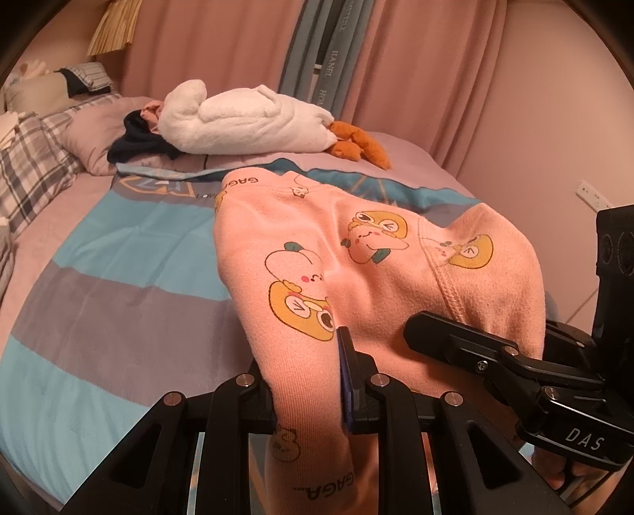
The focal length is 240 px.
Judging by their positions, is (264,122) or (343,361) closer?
(343,361)

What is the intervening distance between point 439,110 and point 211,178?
1.074m

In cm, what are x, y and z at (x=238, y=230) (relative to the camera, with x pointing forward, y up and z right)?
(12.3, 2.0, -4.1)

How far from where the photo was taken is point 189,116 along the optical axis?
1.285 feet

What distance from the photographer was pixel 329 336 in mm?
99

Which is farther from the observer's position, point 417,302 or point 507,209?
point 507,209

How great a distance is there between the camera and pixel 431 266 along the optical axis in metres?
0.120

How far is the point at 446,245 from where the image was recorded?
131 millimetres

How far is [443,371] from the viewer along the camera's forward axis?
0.350 ft

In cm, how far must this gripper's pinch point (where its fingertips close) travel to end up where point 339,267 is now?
3.9

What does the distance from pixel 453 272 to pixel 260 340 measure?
0.101 m

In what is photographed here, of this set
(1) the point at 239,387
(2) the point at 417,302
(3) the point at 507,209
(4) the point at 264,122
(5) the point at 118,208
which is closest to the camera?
(1) the point at 239,387

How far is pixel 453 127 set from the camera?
923 mm

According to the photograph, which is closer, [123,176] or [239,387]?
[239,387]

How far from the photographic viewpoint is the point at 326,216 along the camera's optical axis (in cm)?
15.2

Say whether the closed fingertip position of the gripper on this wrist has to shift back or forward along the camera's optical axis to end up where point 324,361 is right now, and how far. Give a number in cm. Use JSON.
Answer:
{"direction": "back", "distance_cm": 4.1}

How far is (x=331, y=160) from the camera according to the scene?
1.786ft

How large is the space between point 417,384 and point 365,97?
3.750 feet

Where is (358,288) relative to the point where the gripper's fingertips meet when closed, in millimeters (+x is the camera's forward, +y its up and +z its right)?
(2, 23, 24)

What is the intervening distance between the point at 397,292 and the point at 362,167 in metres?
0.507

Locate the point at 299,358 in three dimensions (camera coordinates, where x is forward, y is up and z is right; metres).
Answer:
(0.086, -0.034, -0.006)

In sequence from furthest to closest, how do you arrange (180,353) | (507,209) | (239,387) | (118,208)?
1. (507,209)
2. (118,208)
3. (180,353)
4. (239,387)

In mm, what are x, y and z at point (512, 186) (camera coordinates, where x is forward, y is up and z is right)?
(773, 363, 875)

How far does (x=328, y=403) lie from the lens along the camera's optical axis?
80 mm

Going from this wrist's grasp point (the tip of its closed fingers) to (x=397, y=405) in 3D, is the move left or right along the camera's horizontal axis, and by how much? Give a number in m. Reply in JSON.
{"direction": "right", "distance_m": 0.026}

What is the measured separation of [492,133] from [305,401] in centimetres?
132.5

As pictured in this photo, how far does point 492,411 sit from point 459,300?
0.064m
